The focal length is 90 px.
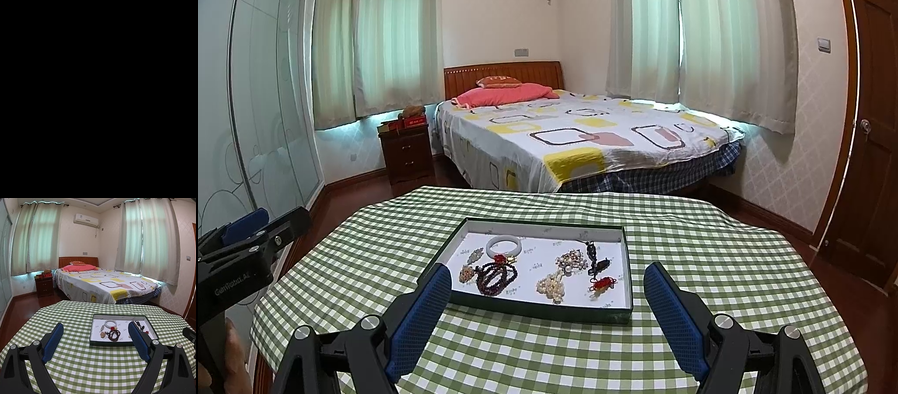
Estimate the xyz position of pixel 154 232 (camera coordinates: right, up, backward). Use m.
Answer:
(1.198, 1.341, -1.327)

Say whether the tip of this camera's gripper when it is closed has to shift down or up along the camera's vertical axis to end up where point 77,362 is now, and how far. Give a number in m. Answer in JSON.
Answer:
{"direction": "down", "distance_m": 0.205}

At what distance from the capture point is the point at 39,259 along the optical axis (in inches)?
75.86

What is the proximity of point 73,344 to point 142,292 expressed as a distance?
1.117 meters

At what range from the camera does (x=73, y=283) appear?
4.468 ft

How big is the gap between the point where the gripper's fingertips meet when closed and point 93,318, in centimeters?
37.1

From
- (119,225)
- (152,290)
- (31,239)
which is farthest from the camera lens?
(119,225)

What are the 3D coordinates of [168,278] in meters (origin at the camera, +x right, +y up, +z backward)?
(1.370, 0.357, -1.403)

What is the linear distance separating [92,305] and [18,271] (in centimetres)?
221.4

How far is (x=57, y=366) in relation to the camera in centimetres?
23.5

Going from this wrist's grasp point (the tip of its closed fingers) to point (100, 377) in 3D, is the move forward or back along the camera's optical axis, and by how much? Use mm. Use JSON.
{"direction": "forward", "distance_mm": 90}

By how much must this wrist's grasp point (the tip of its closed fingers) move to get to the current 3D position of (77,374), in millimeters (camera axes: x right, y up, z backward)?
(-66, -226, -91)

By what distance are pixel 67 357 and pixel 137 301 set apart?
41.26 inches

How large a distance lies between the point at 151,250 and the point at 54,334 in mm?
2118

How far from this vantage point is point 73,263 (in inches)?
90.54

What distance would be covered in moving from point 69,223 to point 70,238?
1.827ft

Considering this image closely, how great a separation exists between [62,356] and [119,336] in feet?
0.891

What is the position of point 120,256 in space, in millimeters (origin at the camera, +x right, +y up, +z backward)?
(595, 1025, -2201)

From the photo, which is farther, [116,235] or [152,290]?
[116,235]

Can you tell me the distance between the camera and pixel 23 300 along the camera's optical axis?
69.16 inches

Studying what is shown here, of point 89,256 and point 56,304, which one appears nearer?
point 56,304

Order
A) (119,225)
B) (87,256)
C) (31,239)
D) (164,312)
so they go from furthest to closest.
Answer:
1. (87,256)
2. (119,225)
3. (31,239)
4. (164,312)

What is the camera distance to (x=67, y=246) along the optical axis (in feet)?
7.726

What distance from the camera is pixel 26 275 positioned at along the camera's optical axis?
1.844m

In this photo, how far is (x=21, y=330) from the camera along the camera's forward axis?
0.360m

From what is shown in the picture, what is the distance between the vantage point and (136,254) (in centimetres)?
183.2

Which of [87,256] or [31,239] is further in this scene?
[87,256]
